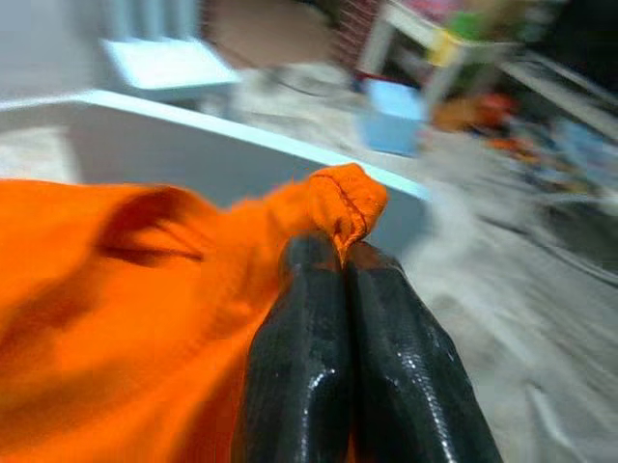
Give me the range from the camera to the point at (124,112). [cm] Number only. 33.4
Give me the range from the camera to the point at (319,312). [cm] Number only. 6.3
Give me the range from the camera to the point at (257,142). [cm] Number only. 34.2
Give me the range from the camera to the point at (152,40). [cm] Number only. 111.1
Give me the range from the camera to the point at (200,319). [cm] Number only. 10.7
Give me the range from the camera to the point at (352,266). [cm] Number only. 7.8
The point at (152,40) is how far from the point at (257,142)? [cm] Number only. 98.4
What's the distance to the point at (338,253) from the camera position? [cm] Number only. 8.6
